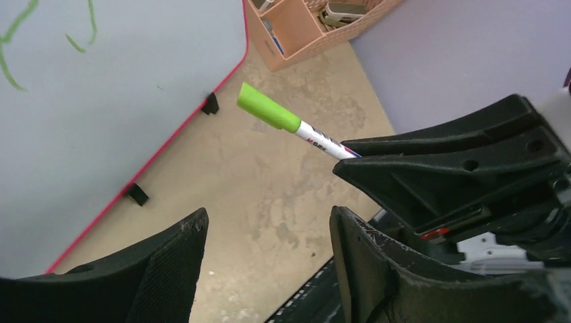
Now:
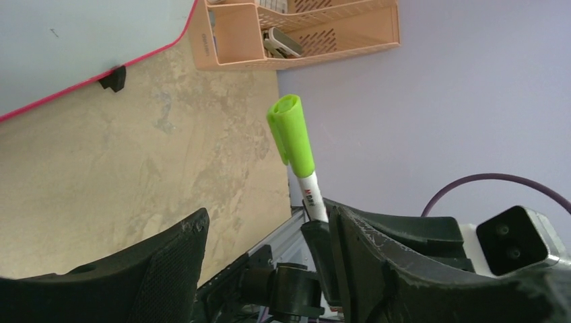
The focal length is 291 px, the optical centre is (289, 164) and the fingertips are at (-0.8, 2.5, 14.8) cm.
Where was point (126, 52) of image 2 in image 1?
[210, 82]
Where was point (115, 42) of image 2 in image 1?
[198, 78]
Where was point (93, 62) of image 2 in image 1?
[192, 98]
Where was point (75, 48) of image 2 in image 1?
[175, 93]
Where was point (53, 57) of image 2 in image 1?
[166, 104]
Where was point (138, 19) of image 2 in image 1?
[207, 54]
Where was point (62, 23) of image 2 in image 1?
[161, 79]
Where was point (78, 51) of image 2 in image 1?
[178, 94]
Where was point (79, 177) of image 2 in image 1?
[211, 183]
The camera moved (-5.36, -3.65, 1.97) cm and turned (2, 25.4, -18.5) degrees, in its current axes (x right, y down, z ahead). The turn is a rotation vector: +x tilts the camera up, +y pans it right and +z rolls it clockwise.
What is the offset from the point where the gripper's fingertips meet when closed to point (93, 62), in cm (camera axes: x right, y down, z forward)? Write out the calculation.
Same point in image 1: (192, 98)
Lens distortion: small
Without the rotation = (192, 98) rotated by (-2, -25.4, 18.5) degrees = (52, 32)
Shift in x = 52 − 93 = -41 px
Pixels from centre = 52 − 289 = -237 px
Depth = (focal length × move right − pixels from centre × move ahead) / shift = (291 × (-5.36) − (-237) × 1.97) / (-41) = (-1559.76 − (-466.89)) / (-41) = -1092.87 / (-41) = 26.7 cm
Right of the camera ≈ -18.4 cm
Down from the camera ≈ -9.4 cm
From the fingertips = (right, down, depth) − fingertips = (-18.4, -9.4, 26.7) − (-0.8, 2.5, 14.8) = (-17.6, -11.9, 11.9) cm
Between the fingers? no
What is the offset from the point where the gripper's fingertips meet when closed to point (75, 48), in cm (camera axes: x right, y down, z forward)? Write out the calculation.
Same point in image 1: (175, 93)
Lens distortion: small
Without the rotation = (175, 93) rotated by (-2, -25.4, 18.5) degrees = (28, 15)
Shift in x = 28 − 75 = -47 px
Pixels from centre = 28 − 289 = -261 px
Depth = (focal length × move right − pixels from centre × move ahead) / shift = (291 × (-5.36) − (-261) × 1.97) / (-47) = (-1559.76 − (-514.17)) / (-47) = -1045.59 / (-47) = 22.2 cm
Right of the camera ≈ -16.7 cm
Down from the camera ≈ -9.1 cm
From the fingertips = (right, down, depth) − fingertips = (-16.7, -9.1, 22.2) − (-0.8, 2.5, 14.8) = (-15.9, -11.6, 7.4) cm
Between the fingers? no
